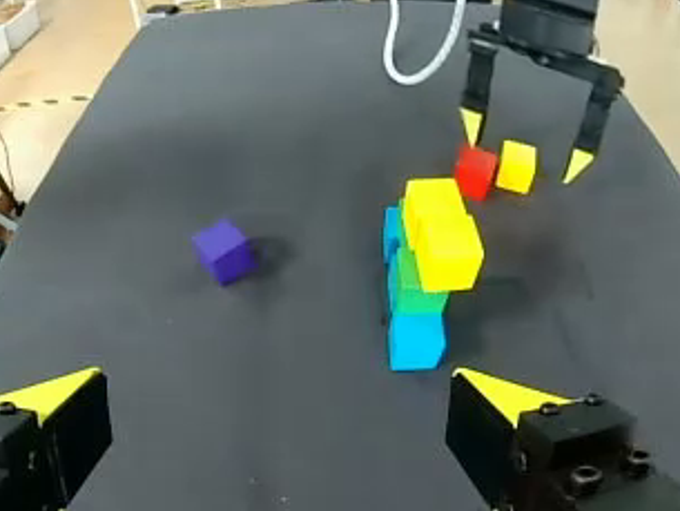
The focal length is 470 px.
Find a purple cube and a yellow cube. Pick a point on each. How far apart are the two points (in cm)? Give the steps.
Purple cube: at (224, 248), depth ≈ 32.9 cm
Yellow cube: at (451, 248), depth ≈ 23.7 cm
Gap across the image ≈ 13.2 cm
Depth gap = 32.9 − 23.7 = 9.2 cm
Distance = √(gap across the image² + depth gap²) = √(13.2² + 9.2²) = 16.1 cm
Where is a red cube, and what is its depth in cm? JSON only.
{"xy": [476, 166], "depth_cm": 37.1}
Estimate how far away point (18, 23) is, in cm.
262.0
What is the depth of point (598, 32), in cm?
225.1
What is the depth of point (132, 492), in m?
0.237
